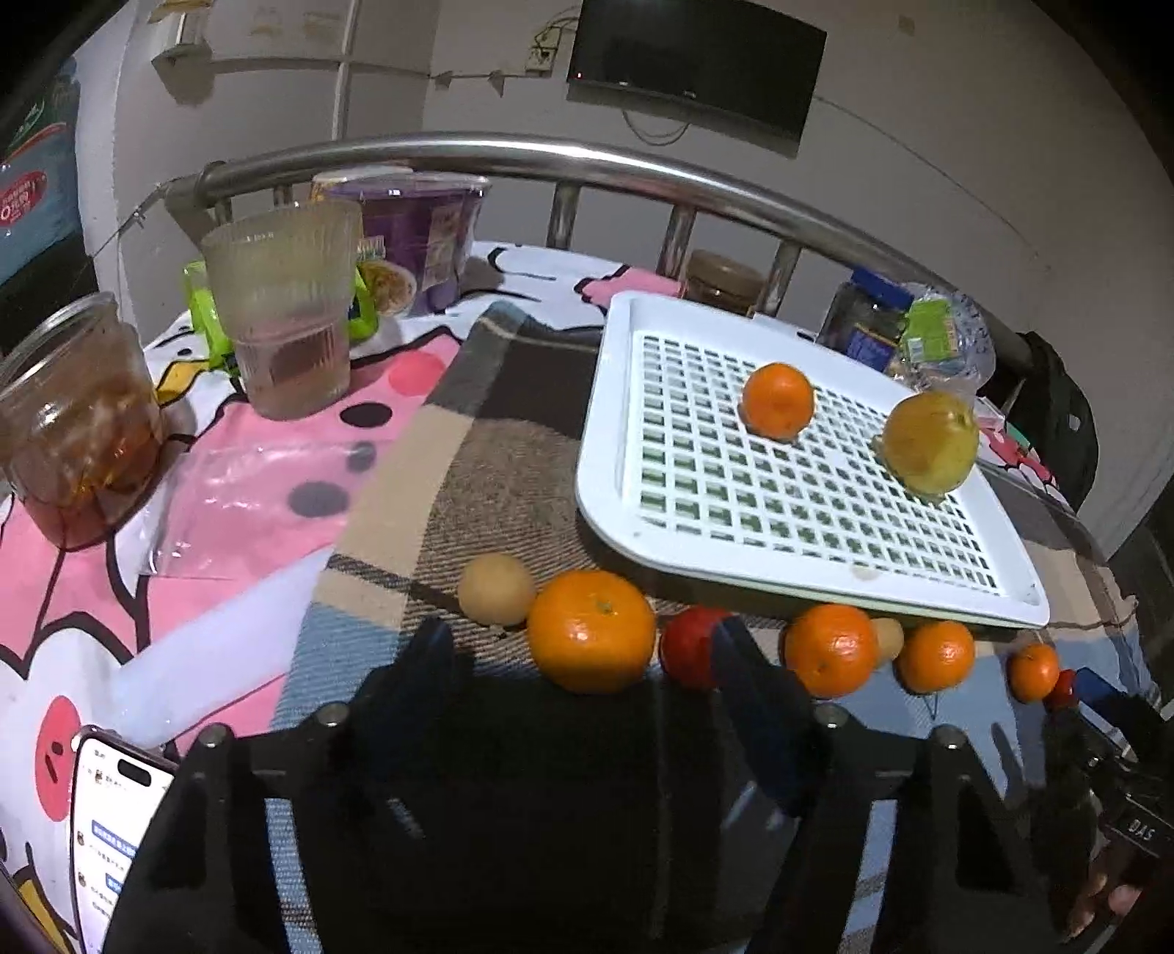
1. Would a block dropped immediately to the image-right of the large orange seen at (591, 632) crowd the space between the large orange seen at (591, 632) and the yellow-green pear?
Yes.
2. To have a horizontal scan of the image reach the yellow-green pear only after the large orange seen at (591, 632), should it begin at the left or right edge?
Left.
3. A time-of-flight sensor at the camera times light round trips. Which gives the longer round trip: the large orange seen at (591, 632) or the yellow-green pear?
The yellow-green pear.
